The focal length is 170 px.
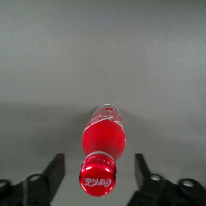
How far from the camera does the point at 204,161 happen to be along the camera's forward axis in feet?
1.014

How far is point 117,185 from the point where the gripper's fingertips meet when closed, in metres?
0.185

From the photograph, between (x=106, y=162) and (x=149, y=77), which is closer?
(x=106, y=162)

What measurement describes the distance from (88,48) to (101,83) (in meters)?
0.063

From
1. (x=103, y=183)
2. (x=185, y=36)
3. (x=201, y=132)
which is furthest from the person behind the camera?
(x=201, y=132)

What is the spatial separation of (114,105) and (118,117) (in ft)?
0.175

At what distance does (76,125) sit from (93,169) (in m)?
0.189

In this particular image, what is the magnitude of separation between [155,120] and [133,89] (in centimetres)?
7.0

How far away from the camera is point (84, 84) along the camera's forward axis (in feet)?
0.962

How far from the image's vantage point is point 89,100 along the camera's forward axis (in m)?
0.297

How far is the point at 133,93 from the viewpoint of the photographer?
0.293 meters

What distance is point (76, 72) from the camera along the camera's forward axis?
0.953ft

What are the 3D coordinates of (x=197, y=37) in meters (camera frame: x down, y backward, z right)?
(-0.111, -0.275, 0.161)

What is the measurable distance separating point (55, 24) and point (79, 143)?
21.3 centimetres

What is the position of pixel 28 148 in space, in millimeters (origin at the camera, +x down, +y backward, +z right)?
(88, -316, -141)

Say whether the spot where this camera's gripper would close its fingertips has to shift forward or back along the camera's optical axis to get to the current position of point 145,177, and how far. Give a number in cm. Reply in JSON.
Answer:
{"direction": "back", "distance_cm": 5.3}

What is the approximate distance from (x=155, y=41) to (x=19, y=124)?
0.286m

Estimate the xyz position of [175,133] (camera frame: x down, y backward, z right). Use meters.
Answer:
(0.056, -0.302, 0.134)

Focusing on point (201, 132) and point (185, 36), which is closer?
point (185, 36)

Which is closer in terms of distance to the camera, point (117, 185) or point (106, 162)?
point (106, 162)

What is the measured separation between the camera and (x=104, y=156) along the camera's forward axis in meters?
0.130

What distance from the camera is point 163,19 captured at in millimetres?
272

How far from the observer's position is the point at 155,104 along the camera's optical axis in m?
0.295

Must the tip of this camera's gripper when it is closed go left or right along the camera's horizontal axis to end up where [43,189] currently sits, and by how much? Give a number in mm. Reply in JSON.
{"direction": "left", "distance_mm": 29}

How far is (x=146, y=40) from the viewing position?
0.278m

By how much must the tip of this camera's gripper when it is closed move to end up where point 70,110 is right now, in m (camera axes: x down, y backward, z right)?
(-0.041, -0.146, -0.053)

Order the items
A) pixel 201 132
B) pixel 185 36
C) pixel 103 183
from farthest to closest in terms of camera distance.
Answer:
pixel 201 132, pixel 185 36, pixel 103 183
